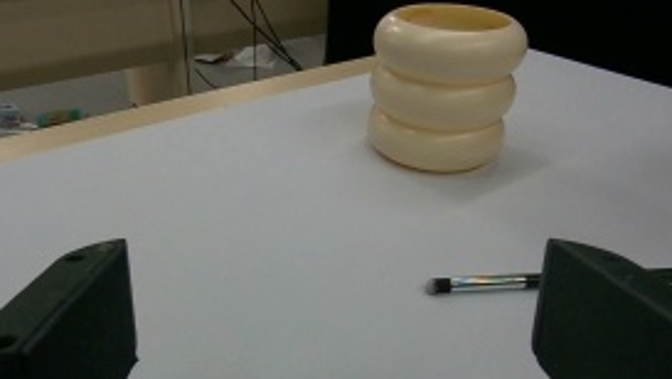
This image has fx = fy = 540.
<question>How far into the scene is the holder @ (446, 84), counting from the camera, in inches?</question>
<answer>About 13.8 inches</answer>
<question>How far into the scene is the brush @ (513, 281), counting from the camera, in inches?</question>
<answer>About 11.3 inches</answer>
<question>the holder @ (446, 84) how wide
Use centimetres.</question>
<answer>About 9.8 centimetres</answer>
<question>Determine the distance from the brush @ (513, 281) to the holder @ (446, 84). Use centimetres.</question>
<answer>About 14.0 centimetres</answer>
